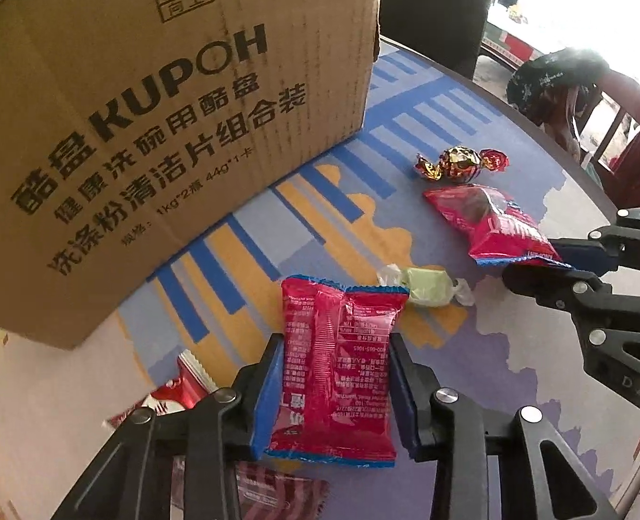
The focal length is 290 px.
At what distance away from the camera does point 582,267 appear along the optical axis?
4.00 inches

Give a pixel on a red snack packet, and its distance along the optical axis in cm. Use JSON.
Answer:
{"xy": [334, 372], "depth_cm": 10.6}

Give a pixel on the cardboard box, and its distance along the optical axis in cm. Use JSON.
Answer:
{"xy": [149, 112], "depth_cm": 7.5}

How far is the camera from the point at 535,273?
0.110 m

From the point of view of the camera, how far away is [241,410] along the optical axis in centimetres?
7.4

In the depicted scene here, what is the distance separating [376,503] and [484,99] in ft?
0.967

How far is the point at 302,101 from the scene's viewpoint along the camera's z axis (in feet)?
0.390

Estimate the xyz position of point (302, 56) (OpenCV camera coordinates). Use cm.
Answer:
(-0.8, -8.2, 9.7)

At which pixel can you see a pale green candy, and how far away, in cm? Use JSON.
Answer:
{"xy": [426, 287], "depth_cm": 12.3}

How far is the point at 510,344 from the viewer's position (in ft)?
0.399

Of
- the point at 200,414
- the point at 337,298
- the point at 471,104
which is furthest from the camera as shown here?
the point at 471,104

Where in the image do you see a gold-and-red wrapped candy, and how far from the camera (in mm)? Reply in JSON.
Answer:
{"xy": [462, 164], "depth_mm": 144}

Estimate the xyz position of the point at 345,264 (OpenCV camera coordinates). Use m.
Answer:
(0.013, 0.002, 0.142)

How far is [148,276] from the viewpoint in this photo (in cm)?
14.3

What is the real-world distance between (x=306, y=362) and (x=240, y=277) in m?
0.057

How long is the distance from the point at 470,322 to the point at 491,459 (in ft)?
0.241

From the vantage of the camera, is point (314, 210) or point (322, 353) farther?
point (314, 210)

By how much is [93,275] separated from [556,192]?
0.290 meters

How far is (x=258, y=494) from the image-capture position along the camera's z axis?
94 millimetres

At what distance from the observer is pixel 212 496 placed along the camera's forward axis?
41 millimetres
